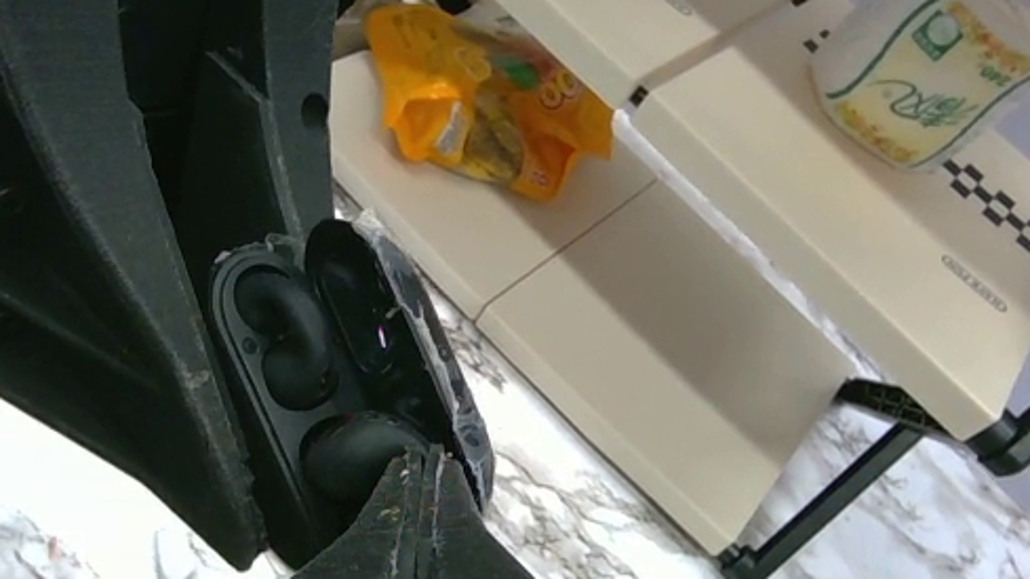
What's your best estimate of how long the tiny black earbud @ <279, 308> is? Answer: 2.7 cm
